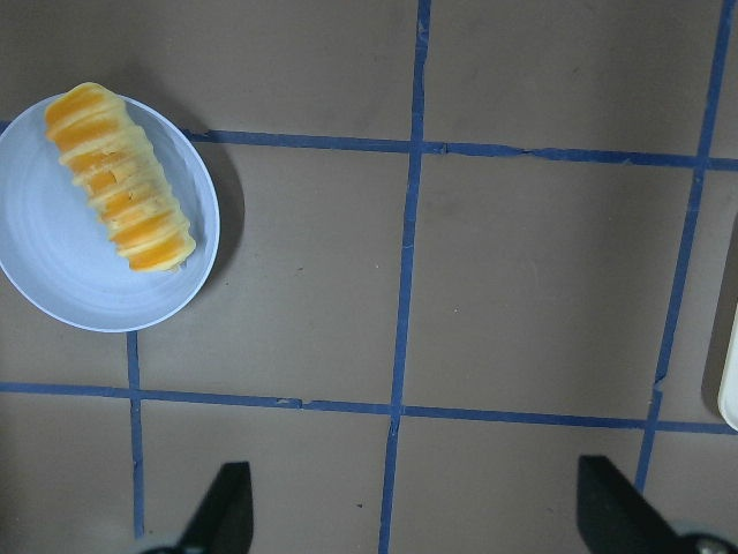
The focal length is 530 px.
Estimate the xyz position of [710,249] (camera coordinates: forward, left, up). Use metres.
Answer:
(0.460, -0.290, 0.020)

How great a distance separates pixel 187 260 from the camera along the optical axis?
0.466m

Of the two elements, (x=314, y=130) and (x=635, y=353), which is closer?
(x=314, y=130)

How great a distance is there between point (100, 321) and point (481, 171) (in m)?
0.355

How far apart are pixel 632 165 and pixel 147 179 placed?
1.296 ft

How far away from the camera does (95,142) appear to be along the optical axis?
39.8 cm

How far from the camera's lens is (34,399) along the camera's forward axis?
508 millimetres

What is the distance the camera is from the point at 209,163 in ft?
1.494

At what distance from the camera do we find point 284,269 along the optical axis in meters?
0.473

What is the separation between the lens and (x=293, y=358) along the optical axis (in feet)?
1.612

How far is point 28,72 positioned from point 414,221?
0.347 metres

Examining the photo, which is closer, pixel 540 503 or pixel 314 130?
pixel 314 130

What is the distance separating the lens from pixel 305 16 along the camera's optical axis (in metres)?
0.427

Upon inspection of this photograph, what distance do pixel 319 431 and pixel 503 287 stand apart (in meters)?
0.218

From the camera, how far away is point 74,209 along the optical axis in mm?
463

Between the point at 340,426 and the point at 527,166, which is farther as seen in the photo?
the point at 340,426

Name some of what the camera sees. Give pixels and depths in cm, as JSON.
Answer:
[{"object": "bread", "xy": [120, 180], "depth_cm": 40.7}]

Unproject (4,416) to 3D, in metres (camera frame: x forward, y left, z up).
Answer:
(0.512, 0.360, -0.138)
